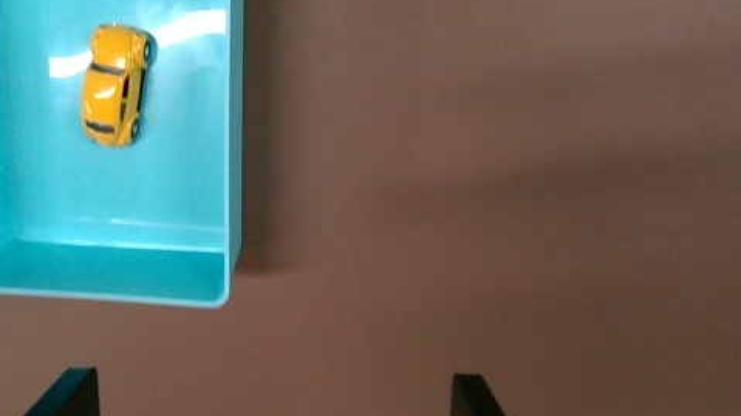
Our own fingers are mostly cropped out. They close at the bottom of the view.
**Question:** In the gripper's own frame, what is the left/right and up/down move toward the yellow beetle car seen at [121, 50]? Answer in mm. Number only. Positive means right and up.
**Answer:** (-150, 141)

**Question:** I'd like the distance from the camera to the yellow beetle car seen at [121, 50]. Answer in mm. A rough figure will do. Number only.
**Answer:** 495

